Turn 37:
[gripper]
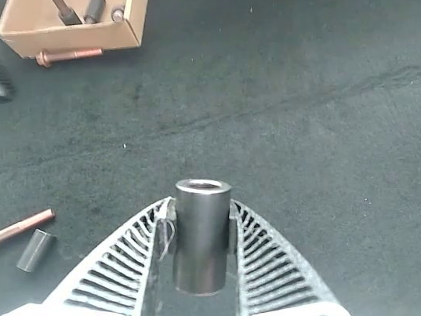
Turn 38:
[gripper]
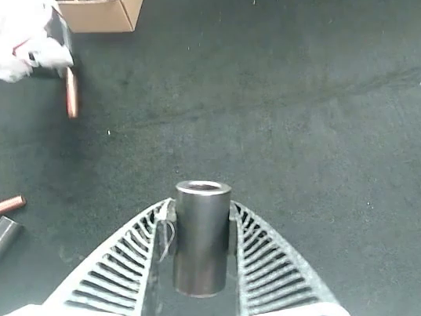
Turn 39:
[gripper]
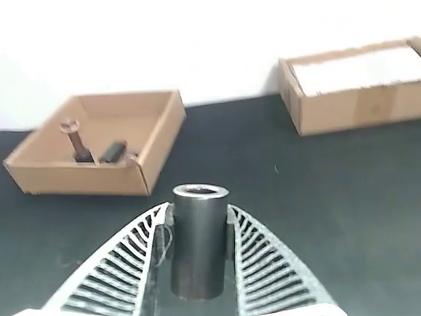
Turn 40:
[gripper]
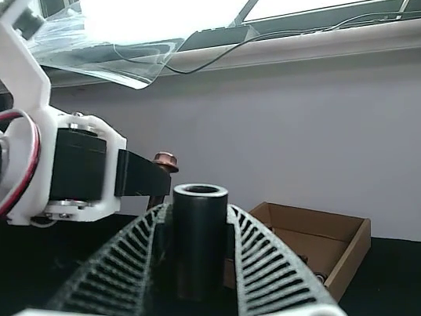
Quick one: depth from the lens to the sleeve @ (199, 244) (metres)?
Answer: 0.127 m
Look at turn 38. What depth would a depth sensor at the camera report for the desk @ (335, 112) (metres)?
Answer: 0.296 m
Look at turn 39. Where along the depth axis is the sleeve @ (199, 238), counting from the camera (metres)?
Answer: 0.122 m
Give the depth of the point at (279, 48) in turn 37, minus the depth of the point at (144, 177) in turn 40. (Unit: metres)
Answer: 0.109 m
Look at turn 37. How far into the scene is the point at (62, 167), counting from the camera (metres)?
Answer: 0.349 m
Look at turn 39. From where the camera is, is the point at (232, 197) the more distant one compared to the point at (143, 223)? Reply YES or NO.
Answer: YES
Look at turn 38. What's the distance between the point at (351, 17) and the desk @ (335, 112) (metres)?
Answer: 0.114 m
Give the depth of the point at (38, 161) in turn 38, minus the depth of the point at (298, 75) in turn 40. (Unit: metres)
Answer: -0.234 m
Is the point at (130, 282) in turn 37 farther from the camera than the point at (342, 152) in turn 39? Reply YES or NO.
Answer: NO
